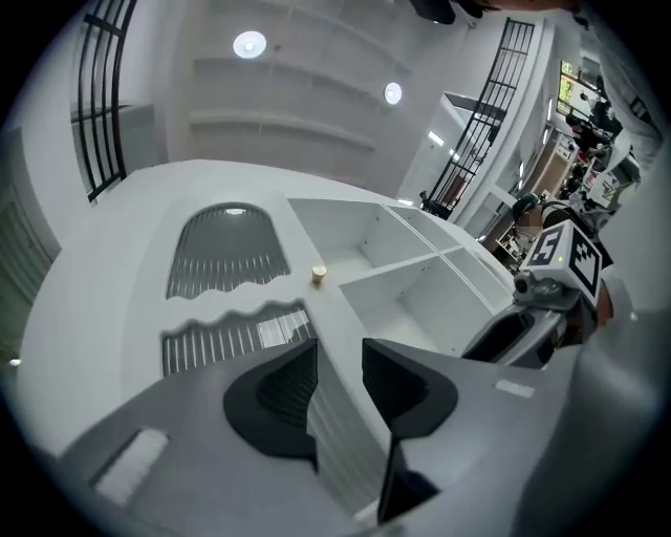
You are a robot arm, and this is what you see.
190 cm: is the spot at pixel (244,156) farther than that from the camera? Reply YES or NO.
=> YES
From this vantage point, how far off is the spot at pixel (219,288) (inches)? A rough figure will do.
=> 7
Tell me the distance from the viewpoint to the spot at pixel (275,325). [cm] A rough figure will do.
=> 17
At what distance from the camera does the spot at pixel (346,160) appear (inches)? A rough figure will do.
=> 166
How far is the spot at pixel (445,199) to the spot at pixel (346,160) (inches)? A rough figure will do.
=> 119
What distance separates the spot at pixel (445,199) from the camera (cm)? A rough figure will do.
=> 364
